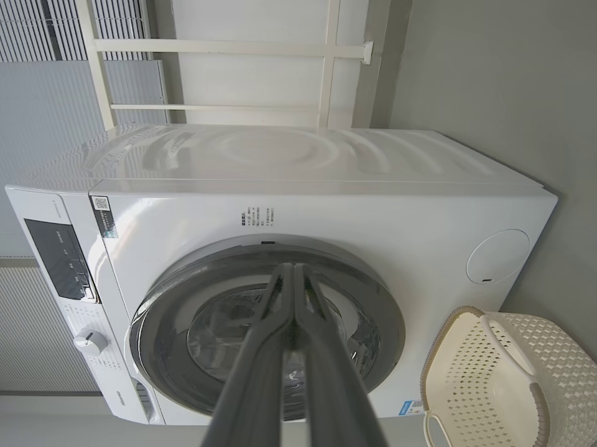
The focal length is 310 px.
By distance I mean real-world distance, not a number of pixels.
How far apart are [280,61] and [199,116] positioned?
0.35 meters

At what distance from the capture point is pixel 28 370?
1614 mm

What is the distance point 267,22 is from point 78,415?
89.57 inches

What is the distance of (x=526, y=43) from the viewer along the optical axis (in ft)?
1.71

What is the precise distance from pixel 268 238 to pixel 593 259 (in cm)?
44.3

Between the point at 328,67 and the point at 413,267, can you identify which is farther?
the point at 328,67

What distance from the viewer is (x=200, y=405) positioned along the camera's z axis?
1.879ft

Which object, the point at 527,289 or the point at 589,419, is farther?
the point at 527,289

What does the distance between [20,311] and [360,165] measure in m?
1.82

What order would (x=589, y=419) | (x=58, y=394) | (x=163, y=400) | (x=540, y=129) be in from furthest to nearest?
1. (x=58, y=394)
2. (x=163, y=400)
3. (x=540, y=129)
4. (x=589, y=419)

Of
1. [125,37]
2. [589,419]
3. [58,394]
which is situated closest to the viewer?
[589,419]

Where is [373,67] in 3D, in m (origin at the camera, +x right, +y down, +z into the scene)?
(0.256, -0.529, 1.040)

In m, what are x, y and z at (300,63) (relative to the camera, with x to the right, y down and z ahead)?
(0.007, -0.557, 1.053)

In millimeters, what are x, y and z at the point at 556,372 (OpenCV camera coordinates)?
(311, 181, 368)

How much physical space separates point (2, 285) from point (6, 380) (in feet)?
2.53

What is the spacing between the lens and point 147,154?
51.4 cm

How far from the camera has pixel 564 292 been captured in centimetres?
46.0

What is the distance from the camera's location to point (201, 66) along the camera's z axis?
1026 mm

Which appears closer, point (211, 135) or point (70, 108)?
point (211, 135)

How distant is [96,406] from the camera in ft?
5.68

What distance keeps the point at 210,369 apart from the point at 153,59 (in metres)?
0.98

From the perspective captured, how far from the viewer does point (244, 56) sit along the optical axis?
1.02m

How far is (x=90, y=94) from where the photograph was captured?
102.1 centimetres
